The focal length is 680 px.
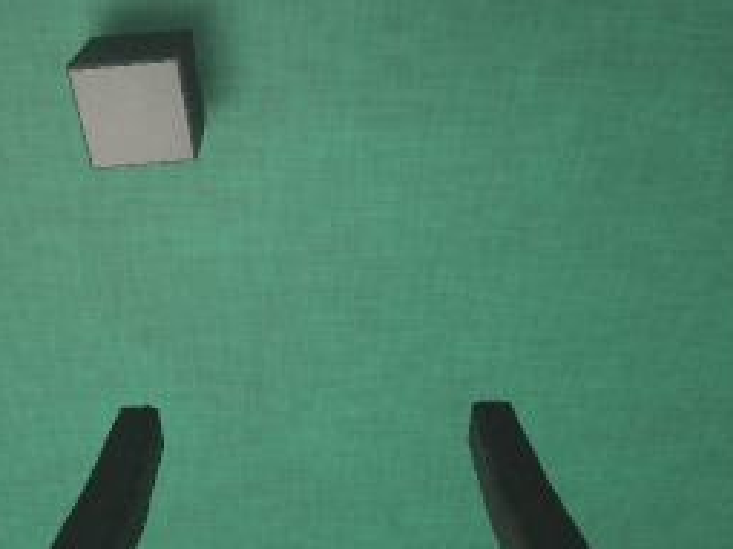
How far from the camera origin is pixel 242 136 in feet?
0.801

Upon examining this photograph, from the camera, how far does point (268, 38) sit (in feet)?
0.738

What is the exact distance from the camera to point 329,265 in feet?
0.923

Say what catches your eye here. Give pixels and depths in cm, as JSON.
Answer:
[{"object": "cube", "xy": [139, 99], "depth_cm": 19.7}]

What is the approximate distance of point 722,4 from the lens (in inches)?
9.40
